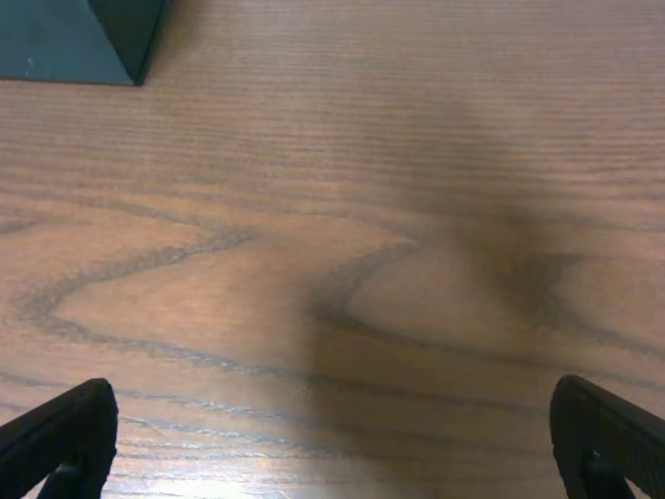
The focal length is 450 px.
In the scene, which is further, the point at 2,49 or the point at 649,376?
the point at 2,49

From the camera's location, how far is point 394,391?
0.194m

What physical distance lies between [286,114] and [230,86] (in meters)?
0.039

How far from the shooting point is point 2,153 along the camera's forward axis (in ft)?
0.797

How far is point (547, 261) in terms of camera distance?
216 millimetres

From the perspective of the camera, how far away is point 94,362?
200mm

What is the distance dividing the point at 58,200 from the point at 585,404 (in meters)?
0.247

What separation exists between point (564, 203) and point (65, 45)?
270 mm

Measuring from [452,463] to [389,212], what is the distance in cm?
11.6

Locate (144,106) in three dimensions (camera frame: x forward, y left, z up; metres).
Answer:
(0.253, 0.107, 0.082)

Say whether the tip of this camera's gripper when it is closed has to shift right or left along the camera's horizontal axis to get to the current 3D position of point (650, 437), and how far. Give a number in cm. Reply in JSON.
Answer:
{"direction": "right", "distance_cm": 4.9}

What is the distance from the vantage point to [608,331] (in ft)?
0.665

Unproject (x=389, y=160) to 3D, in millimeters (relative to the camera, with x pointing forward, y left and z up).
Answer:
(238, -30, 47)

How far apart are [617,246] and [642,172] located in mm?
47

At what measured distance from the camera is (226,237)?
0.222m

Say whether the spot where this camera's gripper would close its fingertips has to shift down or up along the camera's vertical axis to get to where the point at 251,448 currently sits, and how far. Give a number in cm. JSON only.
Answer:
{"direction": "down", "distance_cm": 4.8}

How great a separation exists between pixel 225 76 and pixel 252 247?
110mm

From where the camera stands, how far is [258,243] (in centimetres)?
22.1

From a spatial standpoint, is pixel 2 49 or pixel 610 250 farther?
pixel 2 49

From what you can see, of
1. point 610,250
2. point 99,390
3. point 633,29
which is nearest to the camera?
point 99,390

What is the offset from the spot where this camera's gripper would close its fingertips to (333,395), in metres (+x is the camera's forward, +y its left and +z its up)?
(0.099, -0.002, -0.029)

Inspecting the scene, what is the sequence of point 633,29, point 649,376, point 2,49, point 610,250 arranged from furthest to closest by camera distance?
point 633,29 → point 2,49 → point 610,250 → point 649,376

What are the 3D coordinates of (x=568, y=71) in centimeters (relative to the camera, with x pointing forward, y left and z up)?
(25.9, -13.6, 10.3)

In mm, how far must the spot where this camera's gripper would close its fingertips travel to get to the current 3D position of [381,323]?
113

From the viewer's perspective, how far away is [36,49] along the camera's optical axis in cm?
23.8

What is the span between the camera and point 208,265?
0.711ft

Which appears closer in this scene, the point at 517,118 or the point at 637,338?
the point at 637,338
